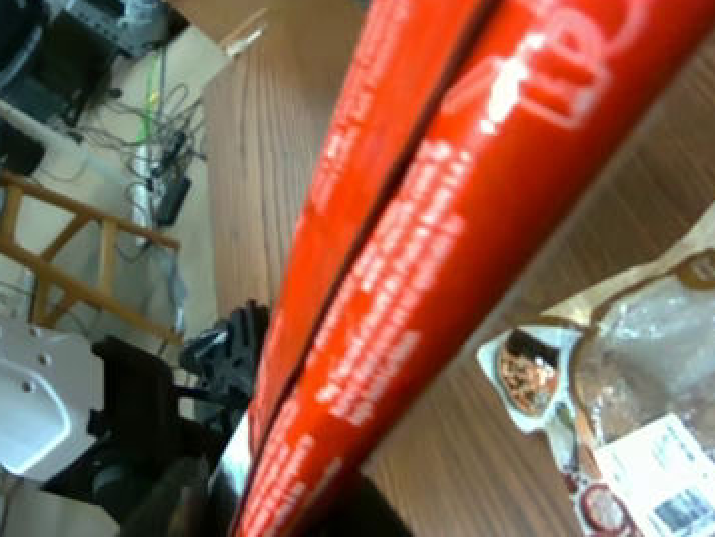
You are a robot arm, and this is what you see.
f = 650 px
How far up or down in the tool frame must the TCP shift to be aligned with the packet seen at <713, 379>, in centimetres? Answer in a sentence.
In the end effector's frame, the vertical correction needed to align with the packet seen at <713, 379> is 9.2 cm down.
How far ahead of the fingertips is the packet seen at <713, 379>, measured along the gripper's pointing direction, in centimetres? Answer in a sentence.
Along the tool axis, the packet seen at <713, 379> sits beyond the tool tip by 15.8 cm.
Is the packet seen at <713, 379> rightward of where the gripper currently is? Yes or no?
Yes
